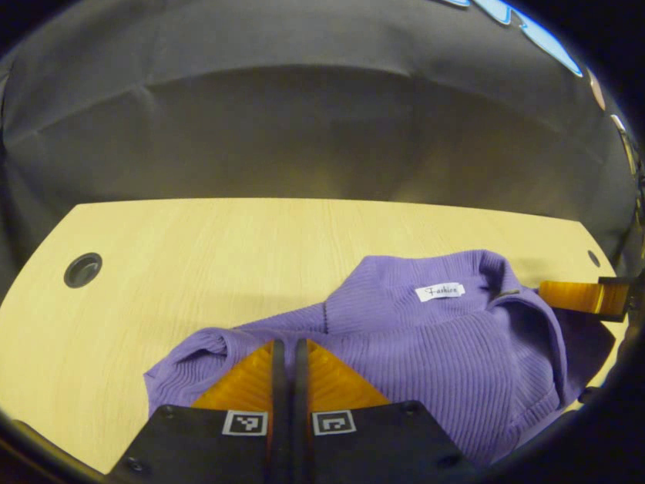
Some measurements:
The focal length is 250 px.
Q1. Distance from camera to the wooden tabletop located at x=197, y=258: does it exceed 30 centimetres?
A1. No

Q2. Would you say the worktop located at x=166, y=280 sits under 10 centimetres away from the camera?
A2. No

Q3. Find the depth of the purple garment located at x=412, y=350. In cm, please.
A3. 15.2

Q4. How far away does the white neck label located at x=439, y=290 sit from the point where this was shot in cm?
A4. 20.2

Q5. Compute the depth of pixel x=159, y=156 in camera coordinates. In cm, please.
A5. 26.0

Q6. From where the camera stands, is pixel x=259, y=70 or pixel x=118, y=313 closer?
A6. pixel x=118, y=313

